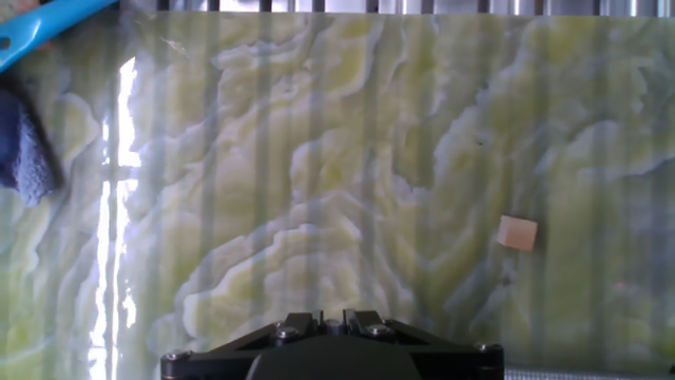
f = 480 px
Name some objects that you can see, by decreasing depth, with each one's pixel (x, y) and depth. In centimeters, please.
blue plastic handle: [25, 33], 30.4 cm
small wooden cube: [516, 233], 30.3 cm

